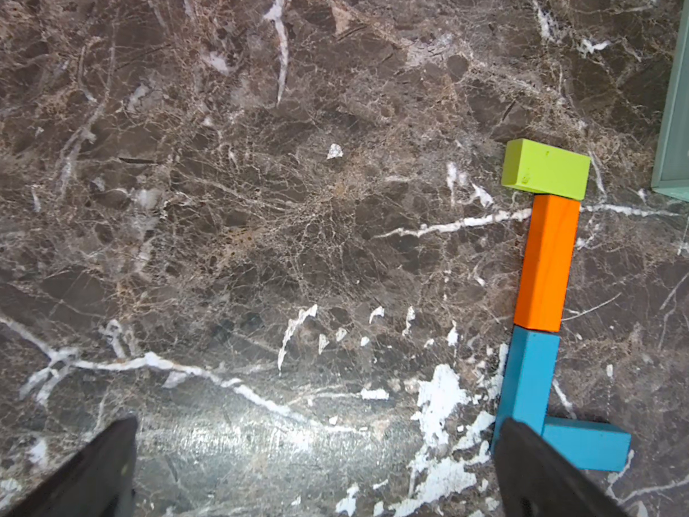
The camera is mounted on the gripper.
Question: How far the fingers are from the orange block at (555, 217)?
Answer: Roughly 24.5 centimetres.

Question: How far the fingers are from the teal blue block at (532, 347)?
Answer: Roughly 23.1 centimetres.

Question: How far the fingers are from the lime green block at (544, 170)?
Answer: Roughly 24.4 centimetres.

